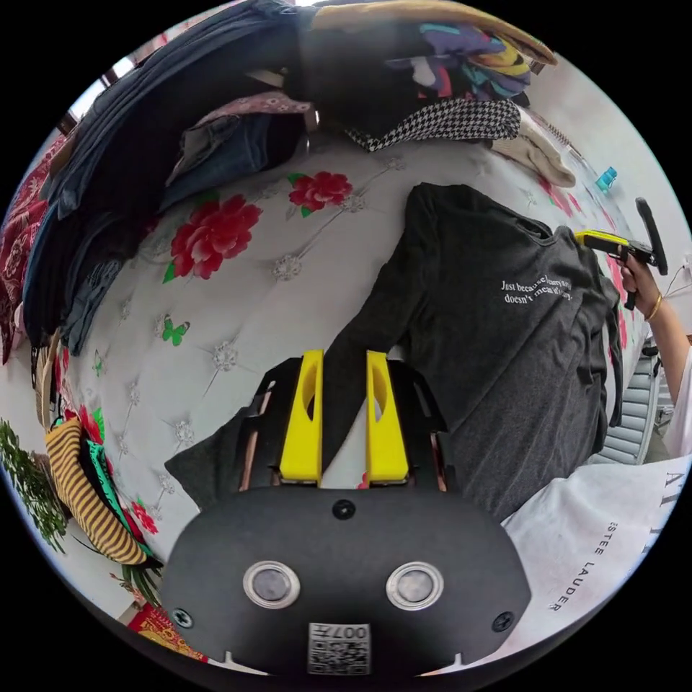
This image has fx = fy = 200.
Give me the depth of the spot at pixel (x=486, y=193).
A. 402 millimetres B. 262 millimetres
B.
what's the real distance the spot at pixel (x=486, y=193) to the spot at pixel (x=196, y=477)
A. 695 millimetres B. 1172 millimetres C. 244 millimetres D. 412 millimetres
A.
Estimate how far from the lens the spot at pixel (x=454, y=197) is.
A. 65 millimetres B. 240 millimetres C. 156 millimetres D. 101 millimetres
B.
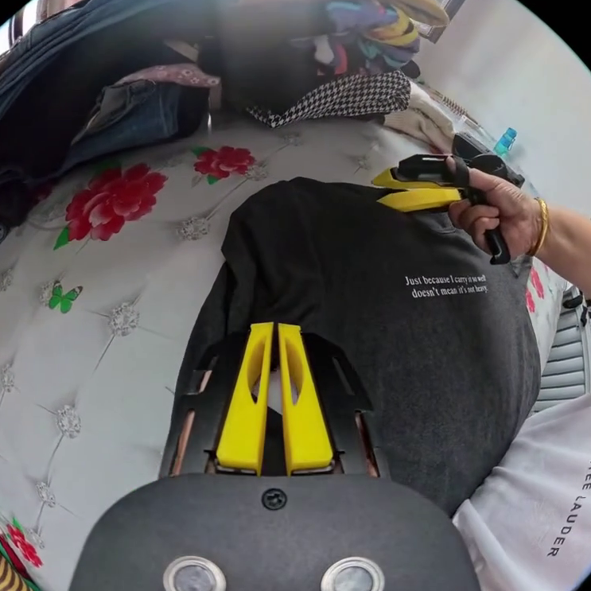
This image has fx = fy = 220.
Give me the depth of the spot at pixel (x=340, y=144).
A. 408 millimetres B. 859 millimetres C. 3811 millimetres D. 1809 millimetres
A.
what's the real distance the spot at pixel (x=119, y=363) to the spot at pixel (x=243, y=169)
A. 315 millimetres B. 182 millimetres
A.
Estimate how far from the lens the spot at pixel (x=160, y=270) is.
A. 90 millimetres B. 229 millimetres C. 144 millimetres
B.
